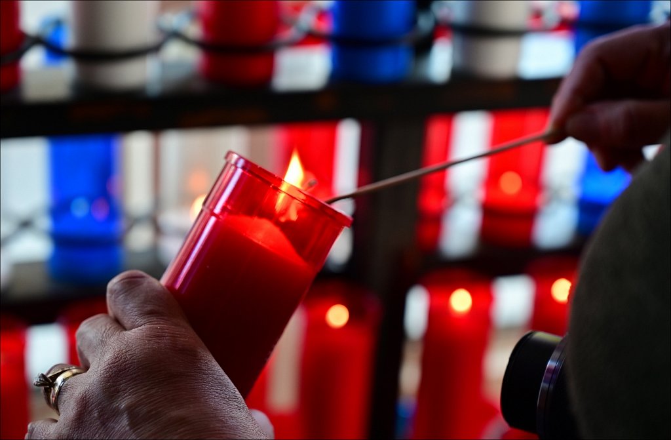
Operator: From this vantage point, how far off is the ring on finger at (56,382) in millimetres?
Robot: Around 679 mm
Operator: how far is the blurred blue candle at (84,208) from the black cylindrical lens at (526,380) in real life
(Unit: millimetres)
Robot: Around 510 mm
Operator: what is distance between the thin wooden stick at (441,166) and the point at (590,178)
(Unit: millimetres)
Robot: Around 568 mm
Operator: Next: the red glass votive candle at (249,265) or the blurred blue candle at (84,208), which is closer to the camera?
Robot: The red glass votive candle
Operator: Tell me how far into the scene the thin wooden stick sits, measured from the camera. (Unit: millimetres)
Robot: Around 765 mm
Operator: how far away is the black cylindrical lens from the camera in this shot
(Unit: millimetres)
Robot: Around 701 mm
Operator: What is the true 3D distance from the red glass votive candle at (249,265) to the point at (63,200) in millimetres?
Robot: Around 431 mm
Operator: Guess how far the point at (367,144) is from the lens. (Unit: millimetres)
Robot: Around 1129 mm
